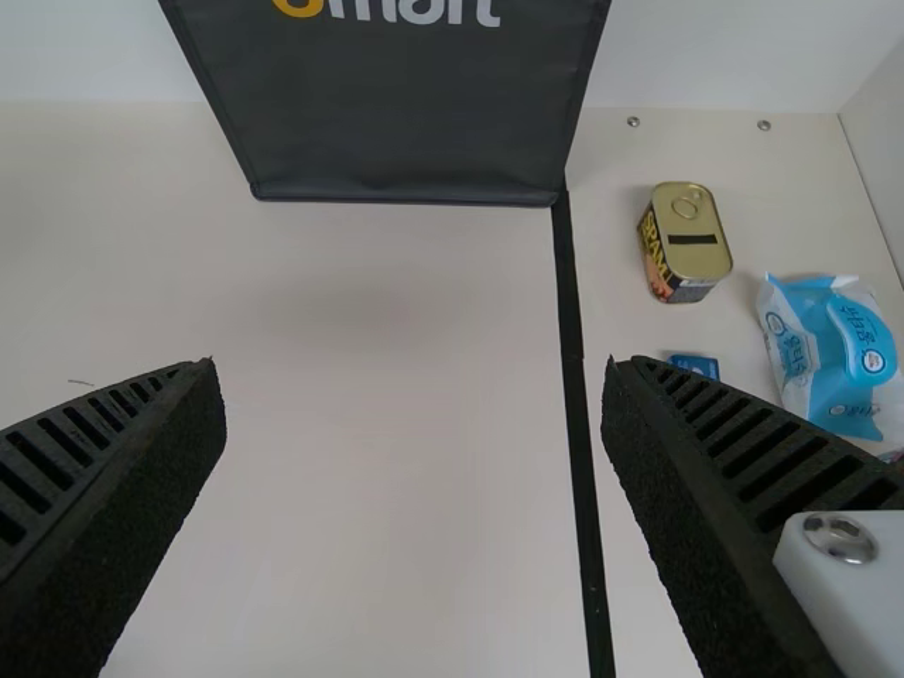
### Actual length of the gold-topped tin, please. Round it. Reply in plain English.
around 11 cm

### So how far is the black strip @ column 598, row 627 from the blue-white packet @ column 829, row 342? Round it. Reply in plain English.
Somewhere around 28 cm.

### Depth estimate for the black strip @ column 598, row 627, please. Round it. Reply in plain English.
39 cm from the camera.

